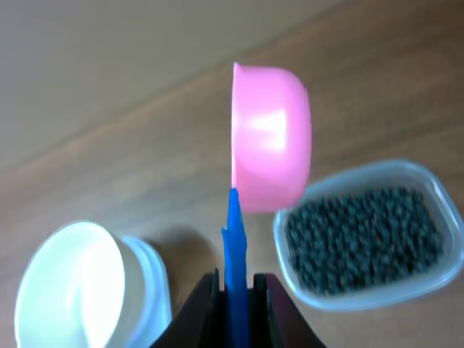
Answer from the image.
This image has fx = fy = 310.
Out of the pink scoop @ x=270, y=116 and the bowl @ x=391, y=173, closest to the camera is the pink scoop.
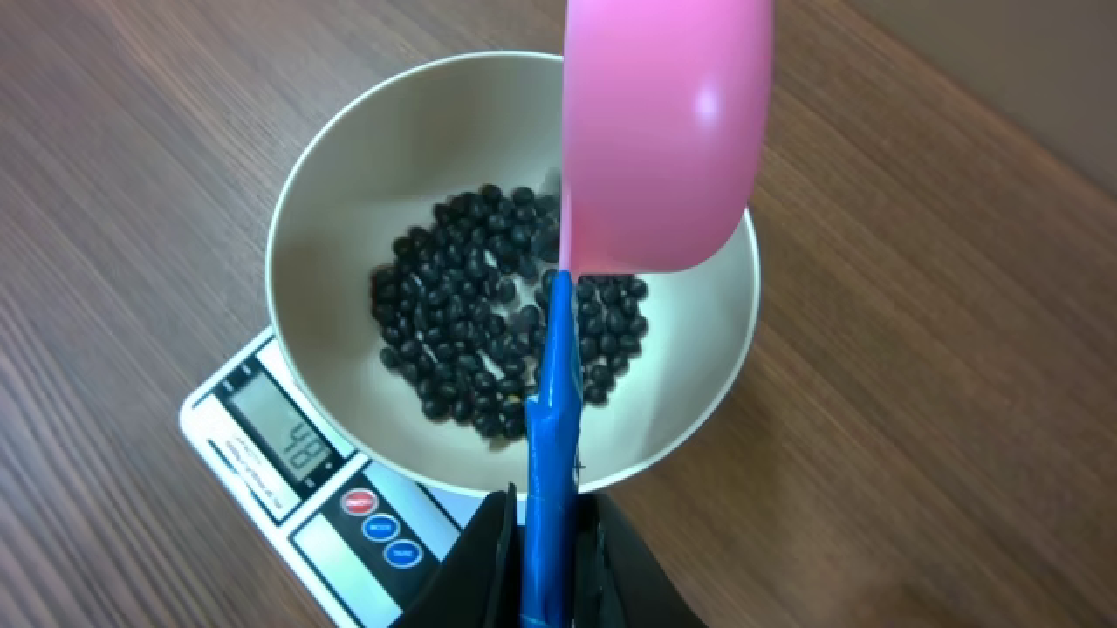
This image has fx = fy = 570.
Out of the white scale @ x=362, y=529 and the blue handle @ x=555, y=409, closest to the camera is the blue handle.
